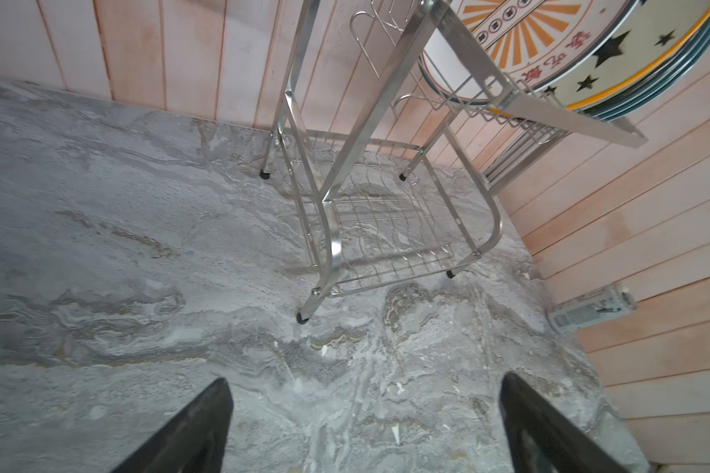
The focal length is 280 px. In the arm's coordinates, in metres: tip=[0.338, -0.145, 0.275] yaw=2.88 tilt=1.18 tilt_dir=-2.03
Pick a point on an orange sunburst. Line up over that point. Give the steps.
Orange sunburst: at (536, 26)
Spot straight below the gripper: (248, 445)
Gap right in the picture ≈ 0.116 m
Gap up in the picture ≈ 0.243 m
Picture right, in the arm's axes = (cos(yaw), sin(yaw)) = (cos(2.88), sin(2.88)) = (-0.966, 0.259)
Picture up, in the arm's axes = (-sin(yaw), cos(yaw)) = (-0.259, -0.966)
Move = gap right · picture right + gap up · picture up = 0.116 · (-0.966, 0.259) + 0.243 · (-0.259, -0.966) = (-0.175, -0.205) m
New position = tip + move = (0.338, -0.145) + (-0.175, -0.205) = (0.163, -0.350) m
Length of the move = √((-0.175)² + (-0.205)²) = 0.270 m
Already lined up (within 0.02 m)? 0.270 ≥ 0.02, so no
